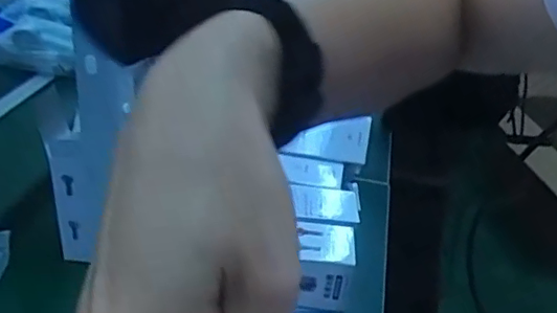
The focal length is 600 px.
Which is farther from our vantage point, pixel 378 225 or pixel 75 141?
pixel 378 225

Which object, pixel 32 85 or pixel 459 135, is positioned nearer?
pixel 32 85

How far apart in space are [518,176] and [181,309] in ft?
5.512

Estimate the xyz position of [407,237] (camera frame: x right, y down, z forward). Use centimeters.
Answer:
(33.6, 20.9, 152.5)

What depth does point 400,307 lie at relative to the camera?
1610 mm

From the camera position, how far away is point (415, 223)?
151.6 centimetres

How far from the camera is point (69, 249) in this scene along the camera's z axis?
0.794m

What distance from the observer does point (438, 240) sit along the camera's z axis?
1.609 metres

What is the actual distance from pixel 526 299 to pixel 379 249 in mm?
964

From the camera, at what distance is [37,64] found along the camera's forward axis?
119.3 cm

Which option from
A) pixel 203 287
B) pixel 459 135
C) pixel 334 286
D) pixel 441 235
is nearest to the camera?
pixel 203 287

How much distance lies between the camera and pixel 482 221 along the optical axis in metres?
1.711

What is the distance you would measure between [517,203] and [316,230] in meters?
1.255

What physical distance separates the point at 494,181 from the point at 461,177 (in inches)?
6.39

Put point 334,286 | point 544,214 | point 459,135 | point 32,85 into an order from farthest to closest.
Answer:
point 544,214 > point 459,135 > point 32,85 > point 334,286

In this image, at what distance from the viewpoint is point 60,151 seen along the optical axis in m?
0.704

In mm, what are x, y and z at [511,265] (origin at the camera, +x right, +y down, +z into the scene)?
(725, 338, 1812)

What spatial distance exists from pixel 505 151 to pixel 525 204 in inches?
9.37

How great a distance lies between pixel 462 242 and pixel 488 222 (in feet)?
0.383

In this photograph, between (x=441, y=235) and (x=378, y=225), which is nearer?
(x=378, y=225)

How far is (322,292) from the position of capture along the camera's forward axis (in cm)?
65.2

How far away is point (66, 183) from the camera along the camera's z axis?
0.732 metres

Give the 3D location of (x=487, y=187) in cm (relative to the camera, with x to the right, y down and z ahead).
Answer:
(59.6, 9.0, 167.6)
